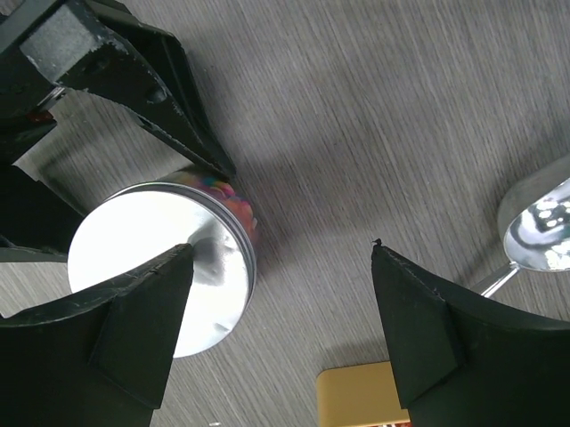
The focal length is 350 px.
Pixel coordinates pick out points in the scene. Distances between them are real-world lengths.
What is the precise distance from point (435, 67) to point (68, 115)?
21.5cm

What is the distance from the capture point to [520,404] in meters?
0.060

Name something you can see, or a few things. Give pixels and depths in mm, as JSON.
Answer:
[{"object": "spoon", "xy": [534, 227], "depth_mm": 180}]

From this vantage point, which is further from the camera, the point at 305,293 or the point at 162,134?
the point at 305,293

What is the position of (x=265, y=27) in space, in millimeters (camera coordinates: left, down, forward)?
(11, -103, 191)

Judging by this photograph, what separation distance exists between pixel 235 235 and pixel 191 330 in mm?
51

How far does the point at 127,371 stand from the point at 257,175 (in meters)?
0.136

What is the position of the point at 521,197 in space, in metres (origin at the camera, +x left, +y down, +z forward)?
(-0.126, -0.009, 0.185)

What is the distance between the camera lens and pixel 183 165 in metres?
0.211

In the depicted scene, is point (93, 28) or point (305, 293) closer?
point (93, 28)

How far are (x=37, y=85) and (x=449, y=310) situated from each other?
14.9 cm

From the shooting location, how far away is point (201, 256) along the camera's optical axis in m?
0.152

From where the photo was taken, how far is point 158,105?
13.8cm

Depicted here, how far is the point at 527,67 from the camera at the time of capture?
7.56 inches

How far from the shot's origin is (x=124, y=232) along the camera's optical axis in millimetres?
151

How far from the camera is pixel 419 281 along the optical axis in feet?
0.330

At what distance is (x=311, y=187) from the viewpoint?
0.696 feet

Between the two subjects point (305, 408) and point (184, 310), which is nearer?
point (184, 310)
